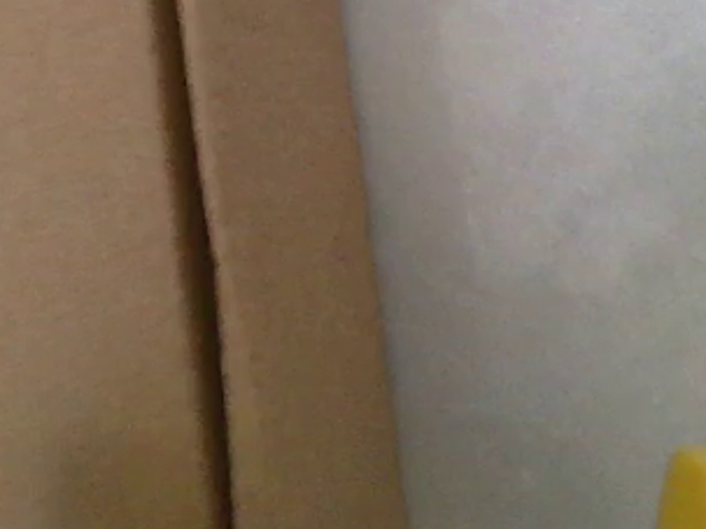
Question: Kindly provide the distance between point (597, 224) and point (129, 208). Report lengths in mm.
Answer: 61 millimeters

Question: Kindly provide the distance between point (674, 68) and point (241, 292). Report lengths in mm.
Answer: 62 millimeters

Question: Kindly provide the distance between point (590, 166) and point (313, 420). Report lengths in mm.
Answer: 48 millimeters

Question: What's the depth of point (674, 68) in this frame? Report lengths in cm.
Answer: 11.5 centimeters

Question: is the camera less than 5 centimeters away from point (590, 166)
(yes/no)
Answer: no

